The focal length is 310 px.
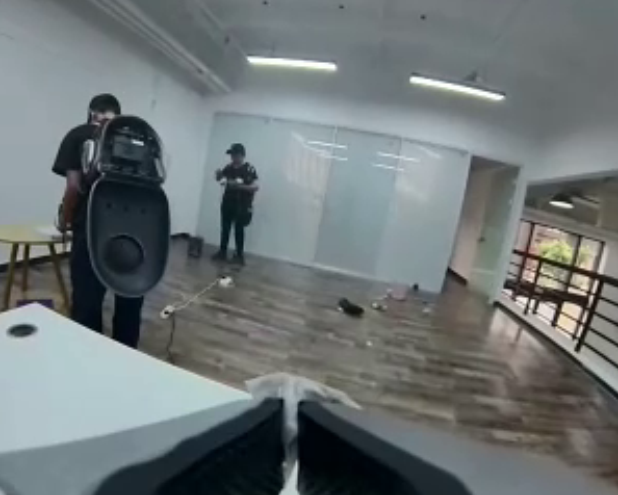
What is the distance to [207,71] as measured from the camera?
3.890 m

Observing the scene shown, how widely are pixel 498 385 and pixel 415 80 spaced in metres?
3.328

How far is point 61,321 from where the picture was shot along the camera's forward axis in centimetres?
54.7

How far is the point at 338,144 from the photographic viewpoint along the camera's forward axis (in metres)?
4.683

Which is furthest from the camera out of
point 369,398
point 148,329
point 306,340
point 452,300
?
point 452,300

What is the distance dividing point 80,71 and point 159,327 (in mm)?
2630

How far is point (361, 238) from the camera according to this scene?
477.2 centimetres

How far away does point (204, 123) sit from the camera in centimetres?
487.7

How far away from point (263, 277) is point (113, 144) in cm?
289.2

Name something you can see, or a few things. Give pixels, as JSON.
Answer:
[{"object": "frosted glass partition wall", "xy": [344, 194]}]

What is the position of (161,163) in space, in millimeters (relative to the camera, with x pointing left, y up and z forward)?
(595, 345, 1183)

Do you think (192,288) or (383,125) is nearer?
(192,288)

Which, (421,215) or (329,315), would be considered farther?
(421,215)

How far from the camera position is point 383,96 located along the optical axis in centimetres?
450.5

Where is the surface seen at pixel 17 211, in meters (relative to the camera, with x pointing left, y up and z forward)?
(2.574, 0.345, 2.173)

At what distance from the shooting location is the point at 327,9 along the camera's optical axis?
11.394 feet

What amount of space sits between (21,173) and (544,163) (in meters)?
6.261

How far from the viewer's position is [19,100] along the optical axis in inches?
76.54
